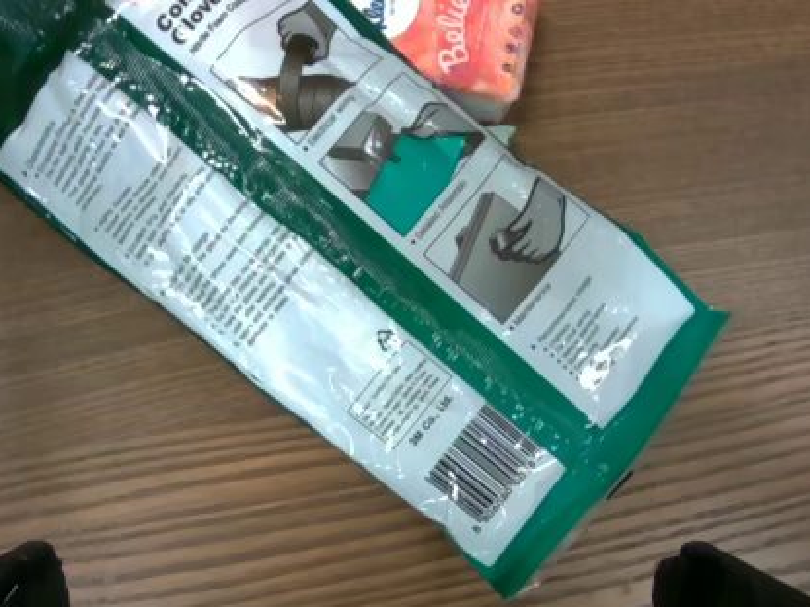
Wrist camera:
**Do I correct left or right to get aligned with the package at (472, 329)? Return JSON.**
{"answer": "right"}

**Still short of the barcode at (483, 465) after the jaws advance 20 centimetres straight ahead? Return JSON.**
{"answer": false}

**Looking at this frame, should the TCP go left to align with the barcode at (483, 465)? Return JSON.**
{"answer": false}

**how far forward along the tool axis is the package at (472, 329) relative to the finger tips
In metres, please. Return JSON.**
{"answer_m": 0.135}

